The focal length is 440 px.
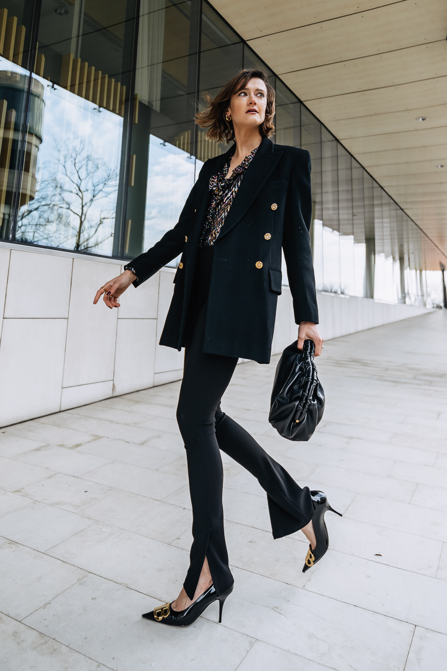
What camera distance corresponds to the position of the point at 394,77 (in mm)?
7098

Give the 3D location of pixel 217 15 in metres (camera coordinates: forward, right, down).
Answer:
(5.86, -0.08, -4.26)

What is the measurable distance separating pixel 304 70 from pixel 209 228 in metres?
7.18

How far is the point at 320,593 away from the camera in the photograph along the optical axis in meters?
1.32

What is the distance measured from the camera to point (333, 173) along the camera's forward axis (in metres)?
10.2

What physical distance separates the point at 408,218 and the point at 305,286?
733 inches

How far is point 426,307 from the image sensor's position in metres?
28.8

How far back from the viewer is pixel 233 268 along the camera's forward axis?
3.88ft

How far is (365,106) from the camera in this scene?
8.24 metres

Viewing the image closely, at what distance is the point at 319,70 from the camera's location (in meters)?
7.07

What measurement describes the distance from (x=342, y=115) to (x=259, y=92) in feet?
28.1

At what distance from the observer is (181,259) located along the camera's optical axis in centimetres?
131

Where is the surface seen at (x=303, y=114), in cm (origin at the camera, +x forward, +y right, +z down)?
(845, 154, -424)

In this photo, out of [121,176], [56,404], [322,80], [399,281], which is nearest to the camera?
[56,404]

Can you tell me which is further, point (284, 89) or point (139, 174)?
point (284, 89)

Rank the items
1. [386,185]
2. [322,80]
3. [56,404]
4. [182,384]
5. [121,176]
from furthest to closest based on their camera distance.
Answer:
[386,185]
[322,80]
[121,176]
[56,404]
[182,384]

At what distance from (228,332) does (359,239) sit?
12536mm

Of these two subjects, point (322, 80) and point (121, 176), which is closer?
point (121, 176)

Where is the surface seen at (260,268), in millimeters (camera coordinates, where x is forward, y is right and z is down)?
(1177, 99, -180)

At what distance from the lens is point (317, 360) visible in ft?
22.5

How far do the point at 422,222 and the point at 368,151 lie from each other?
9.64 metres

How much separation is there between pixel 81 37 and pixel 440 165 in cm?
1038

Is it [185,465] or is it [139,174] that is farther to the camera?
[139,174]
